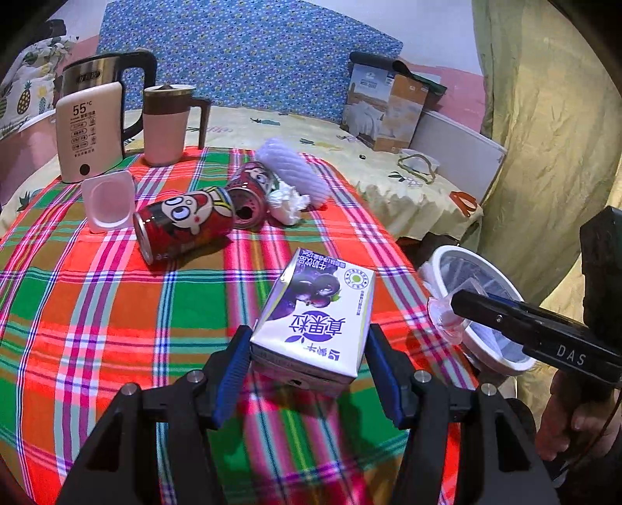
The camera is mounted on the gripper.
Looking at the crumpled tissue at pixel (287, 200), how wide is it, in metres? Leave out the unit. 0.040
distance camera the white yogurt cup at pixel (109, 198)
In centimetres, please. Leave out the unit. 17.1
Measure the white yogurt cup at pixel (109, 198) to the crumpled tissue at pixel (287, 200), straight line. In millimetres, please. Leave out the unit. 192
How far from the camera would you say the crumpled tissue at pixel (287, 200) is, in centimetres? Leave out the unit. 24.3
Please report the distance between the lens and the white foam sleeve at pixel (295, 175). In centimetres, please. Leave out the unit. 26.5
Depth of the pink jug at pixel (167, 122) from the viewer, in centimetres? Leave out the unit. 26.9
